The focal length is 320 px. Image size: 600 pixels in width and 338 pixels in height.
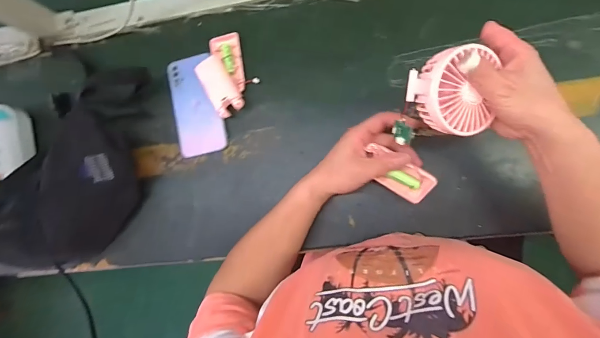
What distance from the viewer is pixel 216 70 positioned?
492mm

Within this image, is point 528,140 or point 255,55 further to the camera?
point 255,55

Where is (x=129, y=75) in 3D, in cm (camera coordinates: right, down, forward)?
(-26.6, -14.5, 49.8)

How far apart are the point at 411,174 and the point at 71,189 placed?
1.613 feet

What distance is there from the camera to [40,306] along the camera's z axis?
58.76 inches

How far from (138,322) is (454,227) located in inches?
61.50

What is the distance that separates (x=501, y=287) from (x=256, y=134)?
365mm

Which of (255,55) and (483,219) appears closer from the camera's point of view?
(483,219)

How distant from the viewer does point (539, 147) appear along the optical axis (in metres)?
0.321

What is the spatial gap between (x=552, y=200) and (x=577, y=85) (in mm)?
201

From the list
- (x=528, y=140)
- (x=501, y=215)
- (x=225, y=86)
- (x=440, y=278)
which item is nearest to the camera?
(x=440, y=278)

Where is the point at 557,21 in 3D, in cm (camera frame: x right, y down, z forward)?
(34.5, -19.8, 42.9)

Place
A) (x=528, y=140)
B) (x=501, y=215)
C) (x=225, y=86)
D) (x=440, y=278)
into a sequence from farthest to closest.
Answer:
(x=225, y=86)
(x=501, y=215)
(x=528, y=140)
(x=440, y=278)

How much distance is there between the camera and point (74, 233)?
498mm

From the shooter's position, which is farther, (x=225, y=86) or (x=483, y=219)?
(x=225, y=86)

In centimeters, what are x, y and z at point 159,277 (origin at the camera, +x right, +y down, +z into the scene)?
(-67.9, 52.1, 154.2)

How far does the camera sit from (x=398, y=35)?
0.477 meters

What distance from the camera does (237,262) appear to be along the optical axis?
16.92 inches

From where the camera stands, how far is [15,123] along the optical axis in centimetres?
52.6

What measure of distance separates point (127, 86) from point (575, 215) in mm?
603

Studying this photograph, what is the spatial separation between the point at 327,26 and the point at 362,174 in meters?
0.248

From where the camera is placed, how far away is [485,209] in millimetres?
442

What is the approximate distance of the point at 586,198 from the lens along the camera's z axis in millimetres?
312
